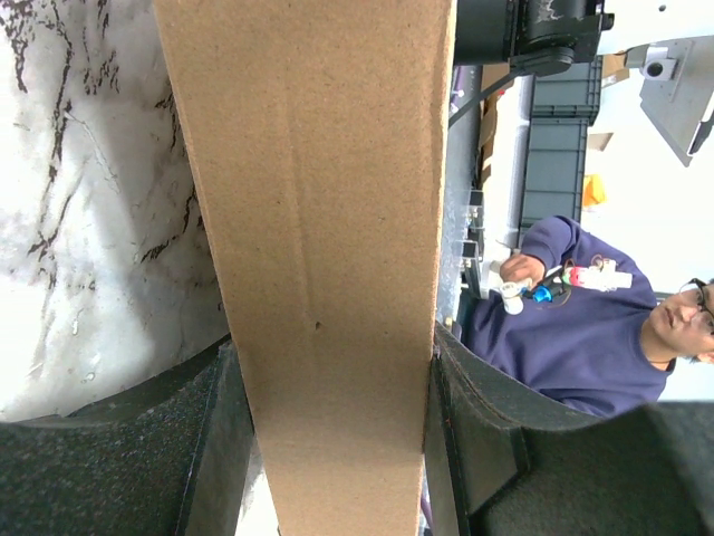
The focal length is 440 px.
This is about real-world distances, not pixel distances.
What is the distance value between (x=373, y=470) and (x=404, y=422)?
0.025m

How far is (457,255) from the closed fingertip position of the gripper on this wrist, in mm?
687

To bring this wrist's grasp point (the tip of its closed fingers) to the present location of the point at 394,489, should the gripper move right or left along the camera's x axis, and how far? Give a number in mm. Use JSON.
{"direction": "right", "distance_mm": 18}

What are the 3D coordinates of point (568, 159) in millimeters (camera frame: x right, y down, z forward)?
(1124, -621, 2356)

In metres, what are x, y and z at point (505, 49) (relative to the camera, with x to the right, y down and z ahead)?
(0.141, -0.218, 0.422)

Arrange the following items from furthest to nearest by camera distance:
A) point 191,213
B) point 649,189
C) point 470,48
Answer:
1. point 649,189
2. point 470,48
3. point 191,213

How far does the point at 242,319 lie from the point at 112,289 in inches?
1.28

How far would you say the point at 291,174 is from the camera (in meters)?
0.086

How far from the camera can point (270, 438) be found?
12.8 cm

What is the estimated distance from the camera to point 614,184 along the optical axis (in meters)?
2.398

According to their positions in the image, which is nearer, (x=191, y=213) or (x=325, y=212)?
(x=325, y=212)

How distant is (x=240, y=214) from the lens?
0.091 m

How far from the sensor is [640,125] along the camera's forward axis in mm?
2334

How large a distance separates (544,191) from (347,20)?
253.4cm

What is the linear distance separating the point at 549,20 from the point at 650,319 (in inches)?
37.04

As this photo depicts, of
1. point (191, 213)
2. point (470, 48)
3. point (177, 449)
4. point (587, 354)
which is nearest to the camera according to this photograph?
point (177, 449)

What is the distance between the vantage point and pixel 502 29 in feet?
1.358

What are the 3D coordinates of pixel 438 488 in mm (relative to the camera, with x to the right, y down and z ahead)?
(19, 52, 105)

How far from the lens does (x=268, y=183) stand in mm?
87

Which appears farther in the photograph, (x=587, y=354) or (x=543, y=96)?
(x=543, y=96)

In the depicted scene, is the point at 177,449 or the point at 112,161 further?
the point at 112,161

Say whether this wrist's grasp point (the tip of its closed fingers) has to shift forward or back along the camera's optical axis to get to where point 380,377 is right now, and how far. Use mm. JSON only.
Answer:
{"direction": "back", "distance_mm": 37}

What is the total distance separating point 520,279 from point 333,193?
1.032 m

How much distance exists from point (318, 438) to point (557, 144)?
2624mm

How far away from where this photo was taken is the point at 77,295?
3.80 inches

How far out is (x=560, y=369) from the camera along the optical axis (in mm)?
1120

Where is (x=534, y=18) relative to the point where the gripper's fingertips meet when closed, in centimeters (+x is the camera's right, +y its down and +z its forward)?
(16.4, -24.8, 24.0)
